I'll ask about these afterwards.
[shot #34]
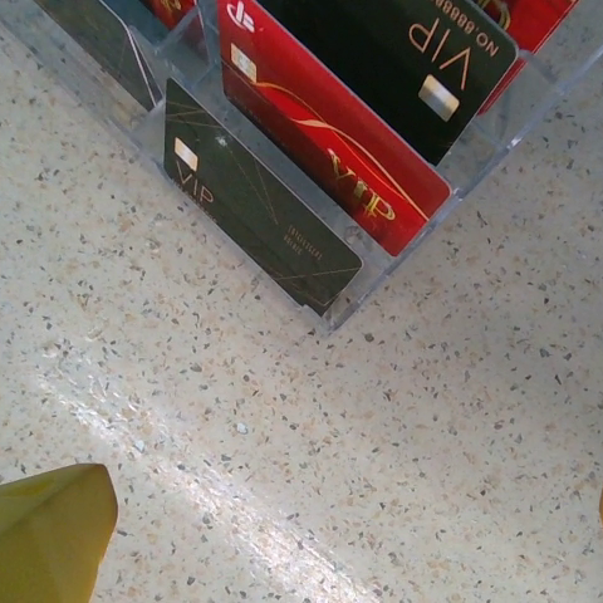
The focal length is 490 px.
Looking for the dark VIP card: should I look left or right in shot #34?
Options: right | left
left

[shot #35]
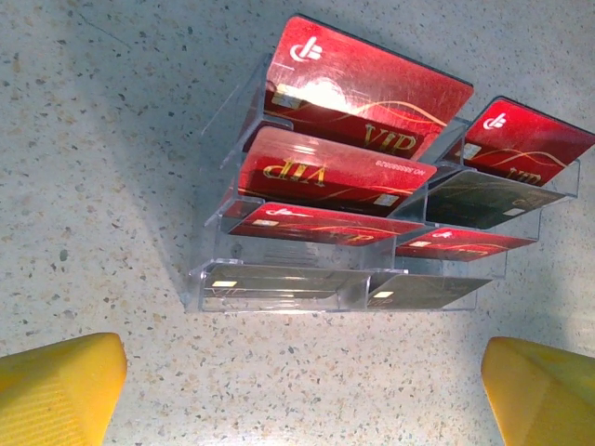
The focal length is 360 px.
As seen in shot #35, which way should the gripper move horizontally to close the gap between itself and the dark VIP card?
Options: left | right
right

